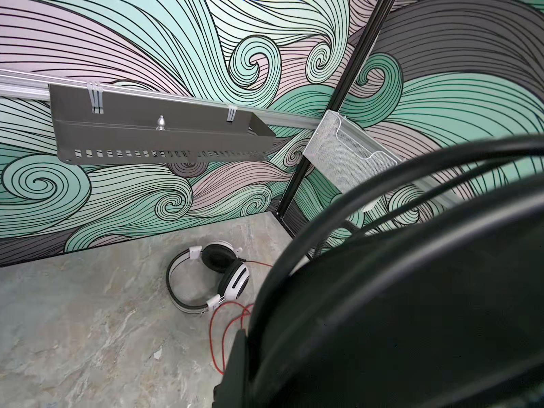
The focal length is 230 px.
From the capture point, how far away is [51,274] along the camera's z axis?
0.483 m

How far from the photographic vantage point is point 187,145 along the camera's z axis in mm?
406

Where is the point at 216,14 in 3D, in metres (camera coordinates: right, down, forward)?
(-0.111, -0.346, 0.449)

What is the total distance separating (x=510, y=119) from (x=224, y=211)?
2.490ft

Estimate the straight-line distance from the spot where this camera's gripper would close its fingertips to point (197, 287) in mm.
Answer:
572

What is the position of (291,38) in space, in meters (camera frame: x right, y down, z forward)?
(0.043, -0.377, 0.575)

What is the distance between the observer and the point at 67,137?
0.957 feet

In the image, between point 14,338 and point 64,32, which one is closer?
point 64,32

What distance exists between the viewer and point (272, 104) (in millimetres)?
666

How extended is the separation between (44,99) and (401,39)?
804mm

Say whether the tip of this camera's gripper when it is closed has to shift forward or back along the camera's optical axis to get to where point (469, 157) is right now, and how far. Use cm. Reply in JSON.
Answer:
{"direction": "back", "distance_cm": 2.8}

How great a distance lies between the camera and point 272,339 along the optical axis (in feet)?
0.236

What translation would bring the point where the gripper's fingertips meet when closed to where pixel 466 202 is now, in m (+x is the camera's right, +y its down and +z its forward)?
(0.050, -0.053, -0.040)

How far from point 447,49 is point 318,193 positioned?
0.494m

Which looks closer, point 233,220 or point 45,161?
point 45,161

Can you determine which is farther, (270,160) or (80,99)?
(270,160)

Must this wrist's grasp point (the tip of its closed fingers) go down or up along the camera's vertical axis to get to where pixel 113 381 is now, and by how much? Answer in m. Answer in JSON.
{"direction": "down", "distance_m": 0.264}

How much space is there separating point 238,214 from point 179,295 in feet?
1.250

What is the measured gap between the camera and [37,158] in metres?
0.411

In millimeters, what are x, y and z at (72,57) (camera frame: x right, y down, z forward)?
(-334, -229, 359)

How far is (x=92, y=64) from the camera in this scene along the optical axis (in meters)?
0.378

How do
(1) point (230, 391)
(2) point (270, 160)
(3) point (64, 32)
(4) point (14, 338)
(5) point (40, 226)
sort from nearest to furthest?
(1) point (230, 391) < (3) point (64, 32) < (4) point (14, 338) < (5) point (40, 226) < (2) point (270, 160)

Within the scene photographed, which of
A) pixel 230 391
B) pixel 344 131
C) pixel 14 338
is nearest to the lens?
pixel 230 391

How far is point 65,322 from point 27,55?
0.463 m

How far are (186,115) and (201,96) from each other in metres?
0.069

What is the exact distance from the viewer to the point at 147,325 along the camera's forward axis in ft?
1.610

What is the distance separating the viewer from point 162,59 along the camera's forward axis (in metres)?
0.438
